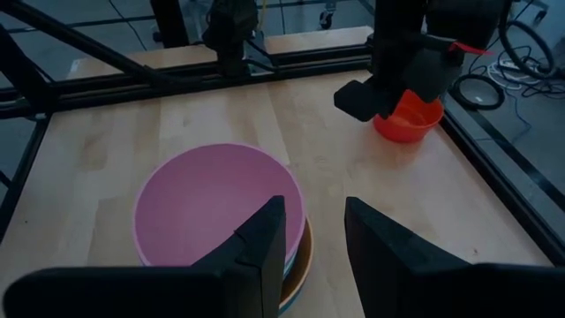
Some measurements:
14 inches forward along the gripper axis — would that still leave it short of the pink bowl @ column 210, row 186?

no

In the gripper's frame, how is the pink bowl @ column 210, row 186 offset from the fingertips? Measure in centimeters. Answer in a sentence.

You'd move 9.3 centimeters to the left, 8.1 centimeters down and 18.8 centimeters forward.

